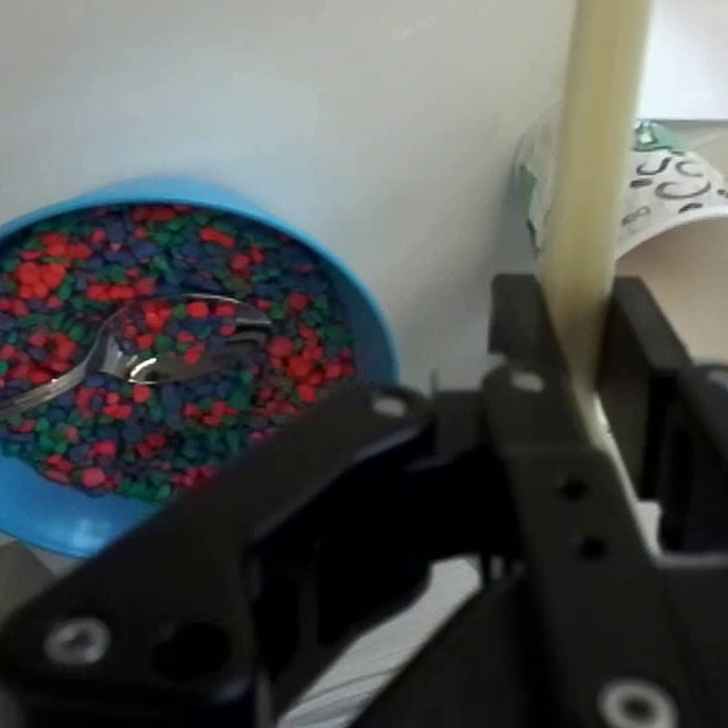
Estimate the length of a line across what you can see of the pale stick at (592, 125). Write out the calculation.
Actual span ≈ 1.1 cm
Opposite edges: (559, 121), (633, 131)
Span in the image = √((633 - 559)² + (131 - 121)²) = 75 px
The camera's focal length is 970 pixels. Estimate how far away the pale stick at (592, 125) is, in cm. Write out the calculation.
Depth = focal length × actual span / span in the image = 970 × 1.1 / 75 = 14.2 cm
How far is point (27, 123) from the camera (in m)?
0.35
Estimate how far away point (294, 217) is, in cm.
39.2
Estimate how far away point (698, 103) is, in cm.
37.7
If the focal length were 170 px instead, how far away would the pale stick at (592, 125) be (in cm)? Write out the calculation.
Depth = focal length × actual span / span in the image = 170 × 1.1 / 75 = 2.5 cm
